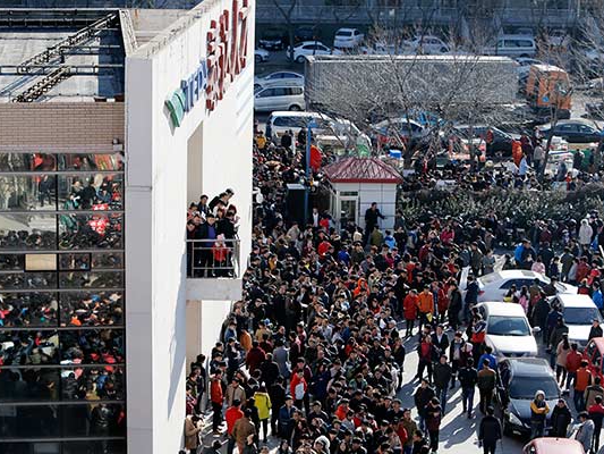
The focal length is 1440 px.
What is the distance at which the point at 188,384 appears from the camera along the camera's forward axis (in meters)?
24.5

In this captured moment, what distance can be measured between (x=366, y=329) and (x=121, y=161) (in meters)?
8.37

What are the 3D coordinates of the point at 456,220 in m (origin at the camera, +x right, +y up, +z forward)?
(3.85, 0.16, 36.03)

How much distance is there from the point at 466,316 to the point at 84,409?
13275 mm

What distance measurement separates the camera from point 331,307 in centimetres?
2865

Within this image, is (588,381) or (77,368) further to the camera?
(588,381)

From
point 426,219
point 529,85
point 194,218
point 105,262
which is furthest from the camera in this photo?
point 529,85

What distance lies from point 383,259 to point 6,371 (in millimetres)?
14233

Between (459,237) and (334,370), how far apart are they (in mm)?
12307

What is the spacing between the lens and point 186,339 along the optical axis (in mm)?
25343

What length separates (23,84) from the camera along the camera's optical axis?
21.8 m

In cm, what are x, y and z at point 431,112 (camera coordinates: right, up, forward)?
(398, 350, 4438)

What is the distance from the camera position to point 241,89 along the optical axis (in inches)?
1277

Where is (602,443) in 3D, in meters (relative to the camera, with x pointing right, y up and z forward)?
(5.30, -3.81, 25.48)

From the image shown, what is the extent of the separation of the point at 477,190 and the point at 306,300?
39.7 feet

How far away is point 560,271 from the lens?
34709 mm

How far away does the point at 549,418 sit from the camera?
24.9m

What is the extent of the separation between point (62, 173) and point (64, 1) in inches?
1916

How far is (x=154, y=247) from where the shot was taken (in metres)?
19.0

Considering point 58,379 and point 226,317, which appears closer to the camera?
point 58,379

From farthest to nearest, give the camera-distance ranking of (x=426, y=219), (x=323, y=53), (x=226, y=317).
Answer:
(x=323, y=53)
(x=426, y=219)
(x=226, y=317)

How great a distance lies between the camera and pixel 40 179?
19.1 m

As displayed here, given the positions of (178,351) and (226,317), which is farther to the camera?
(226,317)
